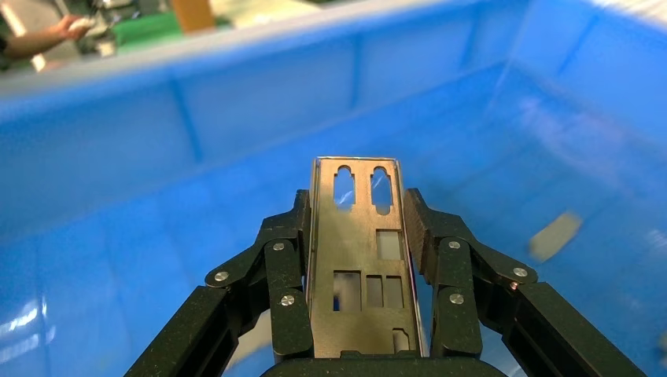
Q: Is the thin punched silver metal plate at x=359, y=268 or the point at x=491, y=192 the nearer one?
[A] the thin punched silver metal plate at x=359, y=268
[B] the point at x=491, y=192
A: A
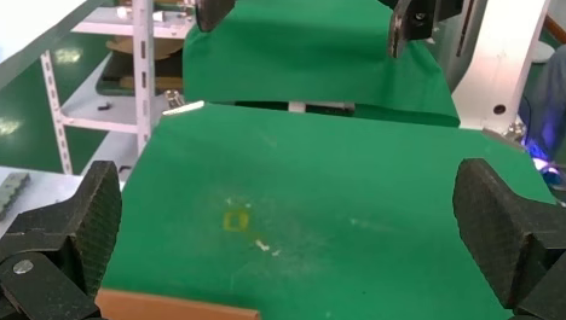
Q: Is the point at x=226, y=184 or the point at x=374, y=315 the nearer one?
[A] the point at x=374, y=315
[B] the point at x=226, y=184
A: A
